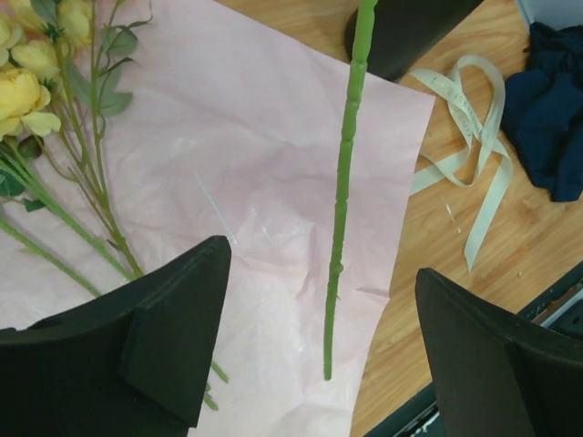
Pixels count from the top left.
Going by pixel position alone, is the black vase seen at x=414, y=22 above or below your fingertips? The black vase seen at x=414, y=22 appears above the fingertips in the image.
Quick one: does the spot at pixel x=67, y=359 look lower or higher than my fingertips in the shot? The spot at pixel x=67, y=359 is lower in the shot.
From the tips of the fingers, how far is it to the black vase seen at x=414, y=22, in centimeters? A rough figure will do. It measures 35 cm.
